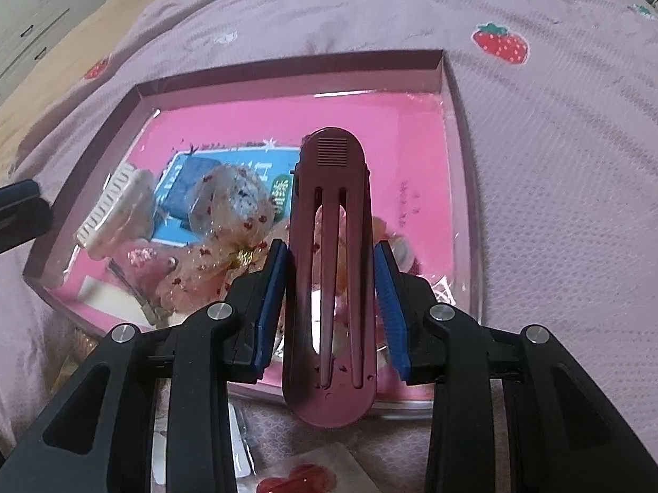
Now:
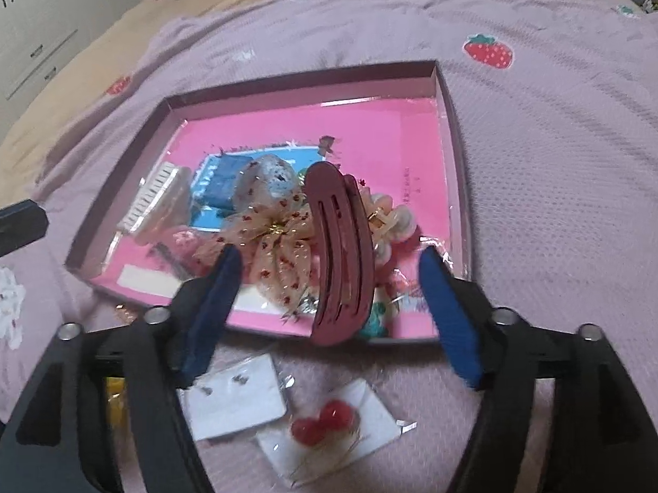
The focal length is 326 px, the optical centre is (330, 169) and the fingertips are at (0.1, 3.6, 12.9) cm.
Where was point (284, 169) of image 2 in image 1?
[249, 181]
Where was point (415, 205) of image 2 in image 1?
[412, 230]
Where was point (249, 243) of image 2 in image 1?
[210, 281]
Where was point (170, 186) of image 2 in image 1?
[128, 192]
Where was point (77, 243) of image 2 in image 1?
[36, 249]
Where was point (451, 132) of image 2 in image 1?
[459, 137]
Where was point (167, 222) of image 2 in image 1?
[126, 231]
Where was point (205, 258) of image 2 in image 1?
[161, 285]
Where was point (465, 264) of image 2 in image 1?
[474, 306]
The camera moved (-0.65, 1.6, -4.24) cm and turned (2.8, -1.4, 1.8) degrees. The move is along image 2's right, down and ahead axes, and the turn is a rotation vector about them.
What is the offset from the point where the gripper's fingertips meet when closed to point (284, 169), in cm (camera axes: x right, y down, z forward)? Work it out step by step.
In image 1: (249, 181)
Lens distortion: small
With the camera's turn undone = (249, 181) rotated by (-2.8, 1.4, -1.8) degrees = (258, 199)
Disparity in y = 199 - 169 = 30 px
Pixels from centre = 199 - 169 = 30 px
Depth = (focal length * move down - pixels from centre * move ahead) / disparity = (326 * 1.6 - 30 * (-4.24)) / 30 = (521.6 - (-127.2)) / 30 = 648.8 / 30 = 21.6 cm
Right of the camera = (x - centre x) * depth / focal length = (284 - 330) * 21.6 / 326 = -3.0 cm
Down from the camera = (y - centre y) * depth / focal length = (169 - 169) * 21.6 / 326 = 0.0 cm
Offset = (right, down, depth) - fingertips = (-3.0, 0.0, 21.6) - (0.1, 3.6, 12.9) = (-3.1, -3.6, 8.7) cm
Between the fingers? no
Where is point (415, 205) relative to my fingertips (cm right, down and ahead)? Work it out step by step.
In image 1: (412, 230)
Lens distortion: small
With the camera's turn undone = (412, 230) rotated by (-2.8, 1.4, -1.8) degrees = (424, 244)
Disparity in y = 244 - 205 = 39 px
Pixels from centre = 244 - 169 = 75 px
Depth = (focal length * move down - pixels from centre * move ahead) / disparity = (326 * 1.6 - 75 * (-4.24)) / 39 = (521.6 - (-318)) / 39 = 839.6 / 39 = 21.5 cm
Right of the camera ~ 5.8 cm
Down from the camera ~ 2.4 cm
Offset = (right, down, depth) - fingertips = (5.8, 2.4, 21.5) - (0.1, 3.6, 12.9) = (5.7, -1.2, 8.6) cm
Between the fingers? no
